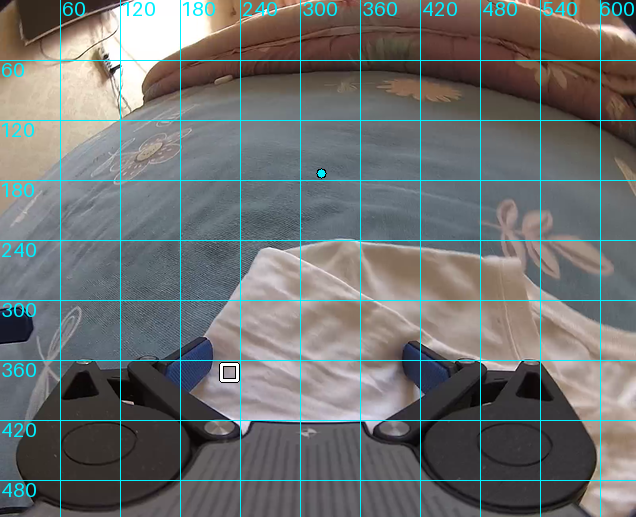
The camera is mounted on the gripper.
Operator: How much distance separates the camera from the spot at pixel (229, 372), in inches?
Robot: The camera is 5.9 in from the spot at pixel (229, 372).
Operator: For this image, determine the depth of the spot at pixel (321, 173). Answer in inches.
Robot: The depth is 10.7 in.
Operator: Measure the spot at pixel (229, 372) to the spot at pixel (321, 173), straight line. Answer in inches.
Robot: Approximately 7.8 in.
